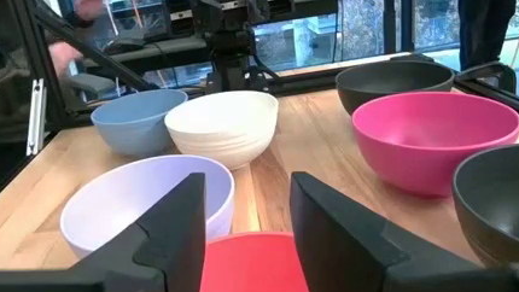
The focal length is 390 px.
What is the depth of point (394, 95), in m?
0.48
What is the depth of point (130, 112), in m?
0.65
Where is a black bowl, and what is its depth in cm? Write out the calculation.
Pixel: (406, 79)
Opposite edges: (339, 93), (448, 67)
Apparent size = sqrt((448 - 339)^2 + (93 - 67)^2) = 112 px
Actual size: about 15.3 cm
Depth = focal length * actual size / apparent size = 390 * 15.3 / 112 = 53.3 cm
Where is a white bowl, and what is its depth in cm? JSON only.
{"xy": [221, 114], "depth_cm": 57.6}
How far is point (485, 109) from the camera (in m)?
0.41
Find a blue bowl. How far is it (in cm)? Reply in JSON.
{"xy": [138, 139], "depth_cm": 55.1}
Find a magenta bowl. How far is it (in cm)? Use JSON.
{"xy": [421, 130], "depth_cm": 47.1}
